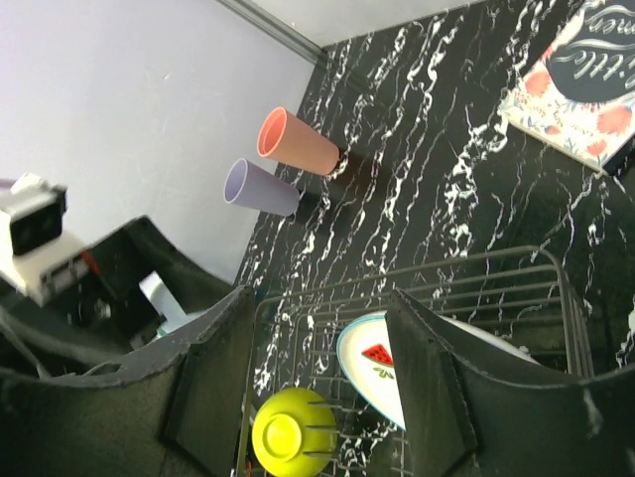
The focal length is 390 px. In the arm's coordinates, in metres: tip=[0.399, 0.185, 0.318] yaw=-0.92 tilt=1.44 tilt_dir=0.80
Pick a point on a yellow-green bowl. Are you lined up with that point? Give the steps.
Yellow-green bowl: pixel (283, 436)
Where the gripper would land, going straight down: (593, 375)
Gap right in the image ≈ -0.312 m
Gap up in the image ≈ -0.037 m
Image right, in the arm's axes = (cos(yaw), sin(yaw)) = (cos(-0.92), sin(-0.92)) = (0.606, -0.796)
Image up, in the arm's axes = (-sin(yaw), cos(yaw)) = (0.796, 0.606)
Move = gap right × image right + gap up × image up = -0.312 × (0.606, -0.796) + (-0.037) × (0.796, 0.606) = (-0.219, 0.226) m
Goal = tip + move = (0.399, 0.185) + (-0.219, 0.226) = (0.180, 0.411) m
Length of the move = √((-0.219)² + 0.226²) = 0.315 m
Lined up (within 0.02 m)? 0.315 ≥ 0.02, so no
